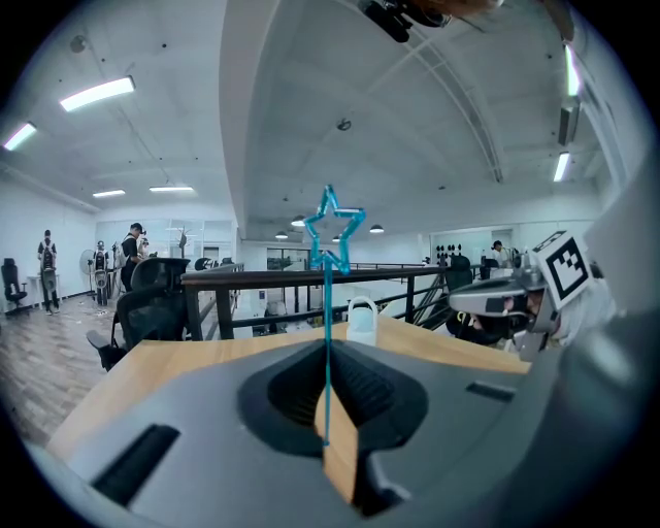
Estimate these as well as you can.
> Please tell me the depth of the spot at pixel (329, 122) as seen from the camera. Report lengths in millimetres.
Its depth is about 2185 millimetres.
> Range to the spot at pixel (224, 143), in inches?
I'd say 41.1 inches.
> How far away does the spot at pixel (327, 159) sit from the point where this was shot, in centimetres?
The camera is 323.2 centimetres from the spot at pixel (327, 159).
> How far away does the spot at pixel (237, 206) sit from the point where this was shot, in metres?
Around 2.660 metres.
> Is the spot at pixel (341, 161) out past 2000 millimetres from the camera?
Yes.
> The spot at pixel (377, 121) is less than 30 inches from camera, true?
No.
